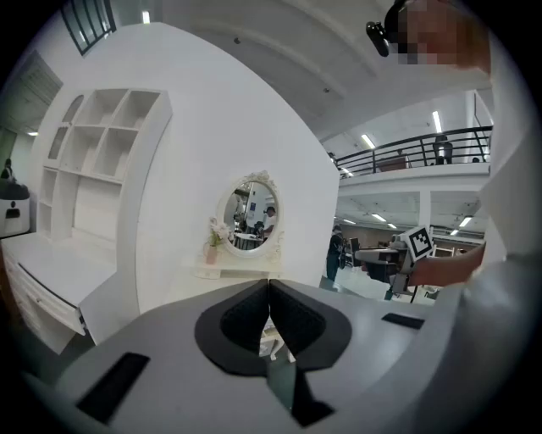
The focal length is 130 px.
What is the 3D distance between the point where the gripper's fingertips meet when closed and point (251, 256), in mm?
956

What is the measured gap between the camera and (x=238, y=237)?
1.001 m

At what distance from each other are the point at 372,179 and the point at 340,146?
3.100 meters

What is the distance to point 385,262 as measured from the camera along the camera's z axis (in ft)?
0.738

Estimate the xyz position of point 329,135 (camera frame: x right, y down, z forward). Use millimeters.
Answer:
(2321, -3175, 4200)

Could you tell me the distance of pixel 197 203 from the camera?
2.795 feet

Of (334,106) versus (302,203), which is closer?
(302,203)

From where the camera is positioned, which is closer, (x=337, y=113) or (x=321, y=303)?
(x=321, y=303)

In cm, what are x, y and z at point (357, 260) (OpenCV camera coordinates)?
(22.3, 11.1, 27.8)

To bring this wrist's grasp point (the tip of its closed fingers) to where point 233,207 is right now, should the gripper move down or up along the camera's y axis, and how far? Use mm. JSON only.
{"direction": "up", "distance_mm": 129}

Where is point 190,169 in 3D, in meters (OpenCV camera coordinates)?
(-0.579, -0.349, 0.812)

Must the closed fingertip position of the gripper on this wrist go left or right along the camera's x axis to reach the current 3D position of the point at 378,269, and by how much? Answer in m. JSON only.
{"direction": "right", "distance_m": 0.270}

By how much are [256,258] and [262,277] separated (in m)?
0.162

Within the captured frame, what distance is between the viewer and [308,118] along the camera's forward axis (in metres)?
3.867

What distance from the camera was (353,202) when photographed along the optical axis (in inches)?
175.82

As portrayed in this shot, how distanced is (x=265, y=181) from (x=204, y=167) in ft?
1.588

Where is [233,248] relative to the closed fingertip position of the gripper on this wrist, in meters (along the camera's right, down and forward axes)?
(-0.289, 0.191, 0.841)

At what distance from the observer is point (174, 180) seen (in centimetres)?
77.1

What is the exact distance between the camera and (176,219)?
793mm

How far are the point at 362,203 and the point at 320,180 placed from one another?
4.233 metres

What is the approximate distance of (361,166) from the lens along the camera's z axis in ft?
11.463

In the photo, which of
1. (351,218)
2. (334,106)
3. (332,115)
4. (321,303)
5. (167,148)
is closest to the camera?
(321,303)

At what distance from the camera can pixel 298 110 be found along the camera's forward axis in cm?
365.5

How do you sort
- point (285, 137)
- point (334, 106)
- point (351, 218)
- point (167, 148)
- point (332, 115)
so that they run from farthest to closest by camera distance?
point (351, 218), point (332, 115), point (334, 106), point (285, 137), point (167, 148)

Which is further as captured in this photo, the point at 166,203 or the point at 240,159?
the point at 240,159

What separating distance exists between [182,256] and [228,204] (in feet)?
1.702

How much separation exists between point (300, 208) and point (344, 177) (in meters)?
3.656
